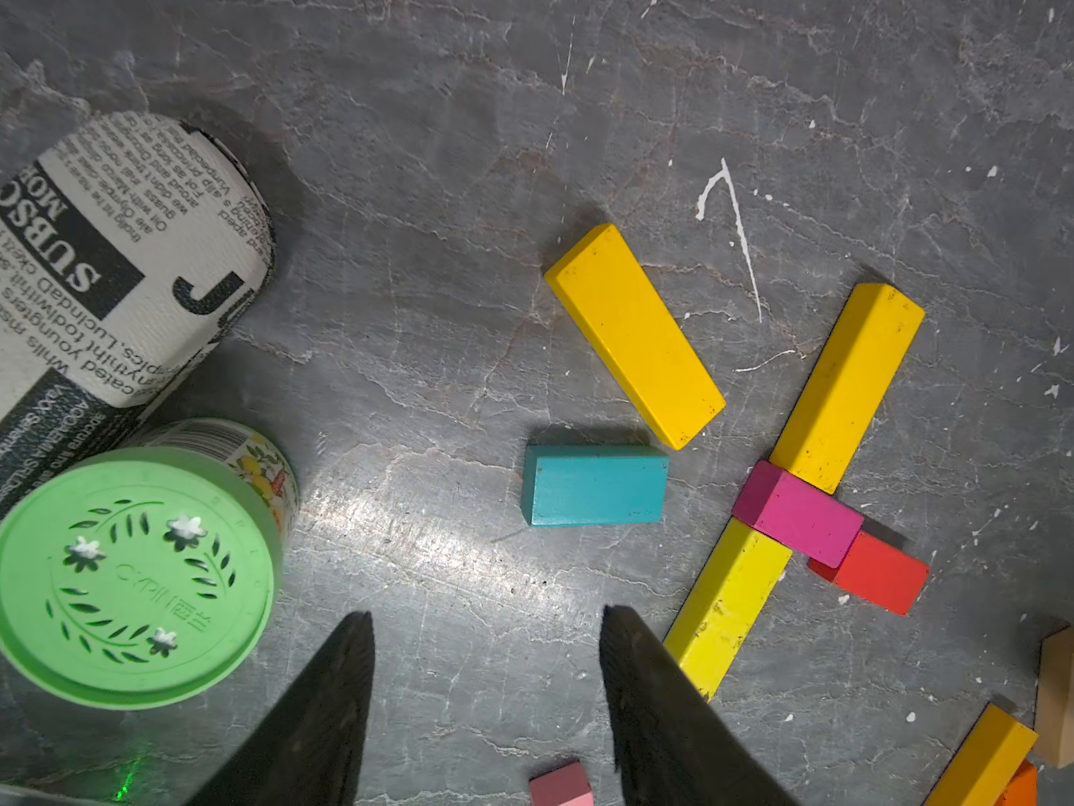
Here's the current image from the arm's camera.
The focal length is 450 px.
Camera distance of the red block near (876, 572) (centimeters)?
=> 23.1
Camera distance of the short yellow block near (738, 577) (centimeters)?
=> 21.3
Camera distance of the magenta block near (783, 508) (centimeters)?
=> 21.1
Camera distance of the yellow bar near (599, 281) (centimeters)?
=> 17.5
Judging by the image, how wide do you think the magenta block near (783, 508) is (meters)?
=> 0.029
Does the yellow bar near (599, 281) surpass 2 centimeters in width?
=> Yes
